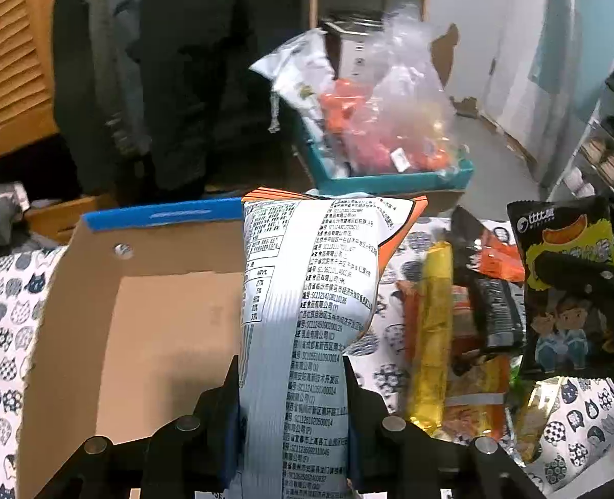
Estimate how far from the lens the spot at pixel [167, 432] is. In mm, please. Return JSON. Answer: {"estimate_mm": 64}
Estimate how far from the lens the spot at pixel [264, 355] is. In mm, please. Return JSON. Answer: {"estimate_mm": 92}
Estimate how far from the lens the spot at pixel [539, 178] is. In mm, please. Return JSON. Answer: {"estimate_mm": 1287}
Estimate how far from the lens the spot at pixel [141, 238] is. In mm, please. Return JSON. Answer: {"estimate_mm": 301}
